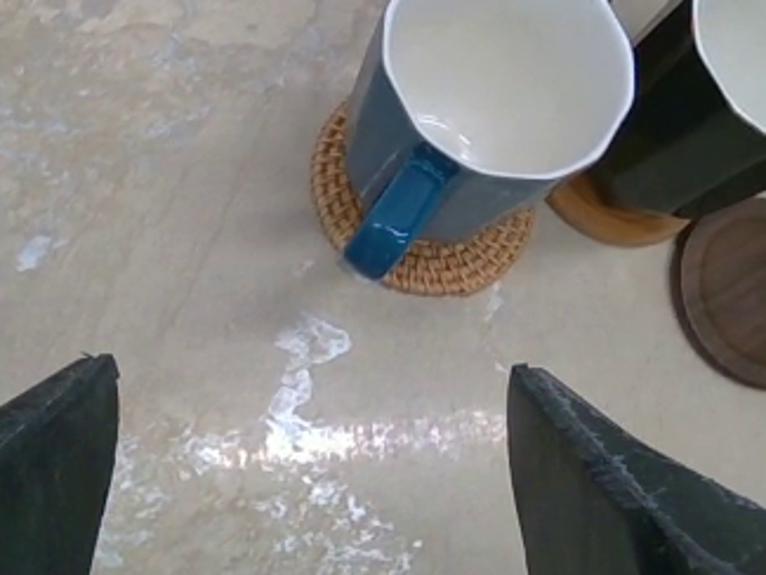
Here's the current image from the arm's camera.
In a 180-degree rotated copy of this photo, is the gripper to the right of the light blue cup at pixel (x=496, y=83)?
yes
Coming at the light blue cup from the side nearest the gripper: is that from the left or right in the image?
left
